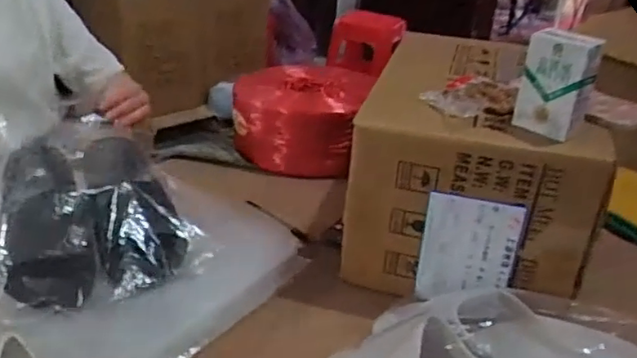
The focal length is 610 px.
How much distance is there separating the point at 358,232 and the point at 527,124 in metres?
0.229

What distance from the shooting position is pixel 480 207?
0.674 meters

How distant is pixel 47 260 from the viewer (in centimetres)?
69.8

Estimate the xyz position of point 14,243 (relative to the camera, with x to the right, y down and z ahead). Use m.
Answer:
(-0.352, 0.074, 0.701)

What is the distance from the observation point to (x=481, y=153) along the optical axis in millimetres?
637

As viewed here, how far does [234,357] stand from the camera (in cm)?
66.9

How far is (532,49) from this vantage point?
2.091 ft

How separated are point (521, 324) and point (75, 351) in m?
0.459

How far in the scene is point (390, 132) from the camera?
66.7 cm

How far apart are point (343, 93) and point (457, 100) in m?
0.378

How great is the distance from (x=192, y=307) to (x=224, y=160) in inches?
13.45

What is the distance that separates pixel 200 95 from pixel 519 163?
6.005ft

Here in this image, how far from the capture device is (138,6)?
2.120 metres

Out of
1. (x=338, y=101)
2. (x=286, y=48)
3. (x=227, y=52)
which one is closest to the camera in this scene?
(x=338, y=101)

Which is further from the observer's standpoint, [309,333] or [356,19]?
[356,19]

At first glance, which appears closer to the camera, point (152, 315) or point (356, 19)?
point (152, 315)

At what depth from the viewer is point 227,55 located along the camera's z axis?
7.430 feet

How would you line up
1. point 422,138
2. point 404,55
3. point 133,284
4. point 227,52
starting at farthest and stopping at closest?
point 227,52 → point 404,55 → point 133,284 → point 422,138

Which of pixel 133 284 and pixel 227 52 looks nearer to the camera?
pixel 133 284

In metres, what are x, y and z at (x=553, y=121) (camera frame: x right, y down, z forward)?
(0.248, -0.061, 0.639)

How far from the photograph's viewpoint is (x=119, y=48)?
2166mm

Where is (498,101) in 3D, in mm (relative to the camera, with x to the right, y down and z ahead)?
(200, -86, 673)

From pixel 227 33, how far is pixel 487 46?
1.500 meters
